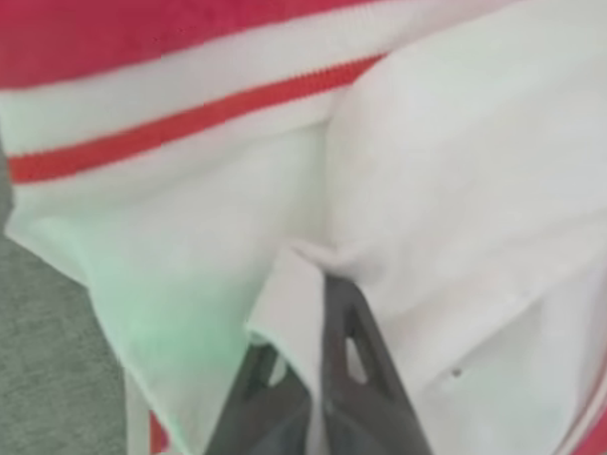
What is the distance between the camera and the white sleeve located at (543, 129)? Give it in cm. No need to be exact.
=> 13 cm
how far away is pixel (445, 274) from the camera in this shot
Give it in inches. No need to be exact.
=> 5 in
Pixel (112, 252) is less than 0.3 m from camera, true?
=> Yes
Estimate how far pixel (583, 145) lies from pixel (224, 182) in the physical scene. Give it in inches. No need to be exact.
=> 3 in
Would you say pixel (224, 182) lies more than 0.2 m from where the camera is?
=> No
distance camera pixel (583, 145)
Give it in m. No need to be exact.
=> 0.13 m
